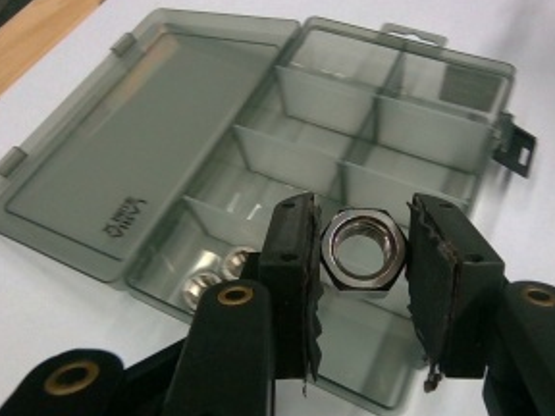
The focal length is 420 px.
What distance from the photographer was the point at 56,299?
0.24 metres

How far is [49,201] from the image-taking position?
269mm

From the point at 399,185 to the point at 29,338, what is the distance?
207mm

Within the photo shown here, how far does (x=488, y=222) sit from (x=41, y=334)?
24.8cm

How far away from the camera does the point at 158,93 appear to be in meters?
0.30

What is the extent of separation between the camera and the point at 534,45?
283 mm

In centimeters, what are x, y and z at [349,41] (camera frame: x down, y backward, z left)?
(-10.4, -25.9, -4.6)

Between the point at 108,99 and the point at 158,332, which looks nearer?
the point at 158,332

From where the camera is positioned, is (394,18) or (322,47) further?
(394,18)

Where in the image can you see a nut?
(363, 249)

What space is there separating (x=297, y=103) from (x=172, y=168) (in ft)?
0.29

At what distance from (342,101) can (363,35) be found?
47 mm

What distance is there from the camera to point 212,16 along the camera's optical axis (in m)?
0.32

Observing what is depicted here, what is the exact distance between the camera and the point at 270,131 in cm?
27.6

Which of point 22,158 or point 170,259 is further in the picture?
point 22,158

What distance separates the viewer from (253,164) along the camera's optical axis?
0.827 ft

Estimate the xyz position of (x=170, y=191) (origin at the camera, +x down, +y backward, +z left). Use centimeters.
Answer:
(-1.0, -25.7, 6.3)

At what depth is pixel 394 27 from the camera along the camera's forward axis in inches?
10.27
